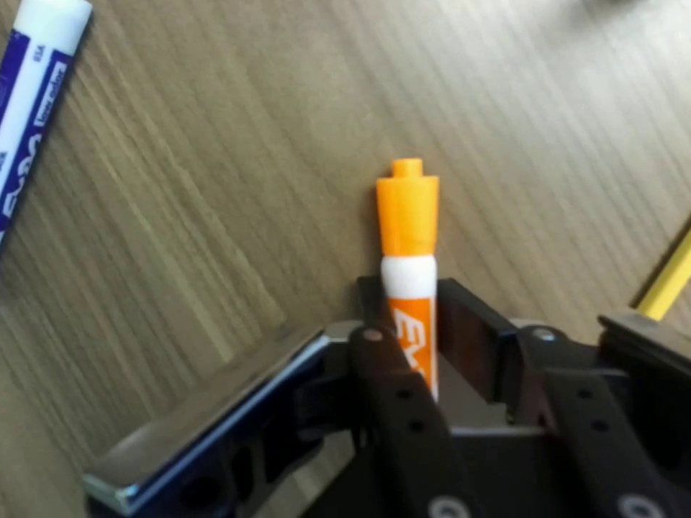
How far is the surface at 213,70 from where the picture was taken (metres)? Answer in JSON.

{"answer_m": 0.167}

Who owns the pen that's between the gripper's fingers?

The photo doesn't show who owns it, so I can't tell.

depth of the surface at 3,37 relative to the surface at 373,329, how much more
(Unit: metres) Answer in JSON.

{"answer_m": 0.043}

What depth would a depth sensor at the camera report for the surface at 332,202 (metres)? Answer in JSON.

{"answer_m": 0.170}

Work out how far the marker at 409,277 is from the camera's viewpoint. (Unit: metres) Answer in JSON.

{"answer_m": 0.157}

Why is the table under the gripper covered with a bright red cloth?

There's no red cloth; the surface is bare, with a brownish wood-grain look.

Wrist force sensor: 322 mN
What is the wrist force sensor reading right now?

322 mN

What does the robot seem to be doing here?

Picking up a marker

